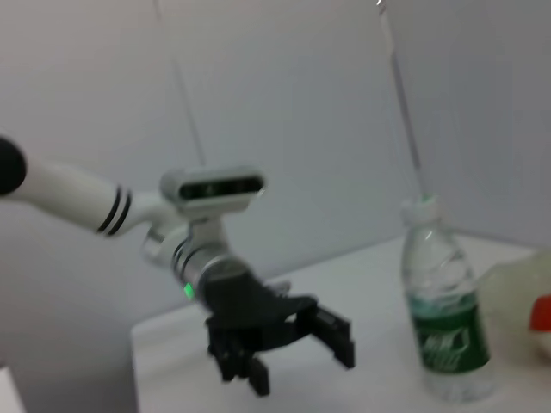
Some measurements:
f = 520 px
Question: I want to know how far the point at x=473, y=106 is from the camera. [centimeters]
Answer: 81.1 cm

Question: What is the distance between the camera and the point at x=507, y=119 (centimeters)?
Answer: 75.1 cm

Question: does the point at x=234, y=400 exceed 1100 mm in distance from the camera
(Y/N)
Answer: N

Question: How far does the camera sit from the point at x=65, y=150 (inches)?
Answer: 33.0 in

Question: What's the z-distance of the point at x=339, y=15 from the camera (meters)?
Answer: 0.936 m

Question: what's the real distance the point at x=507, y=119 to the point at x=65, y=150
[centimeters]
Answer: 67.5 cm

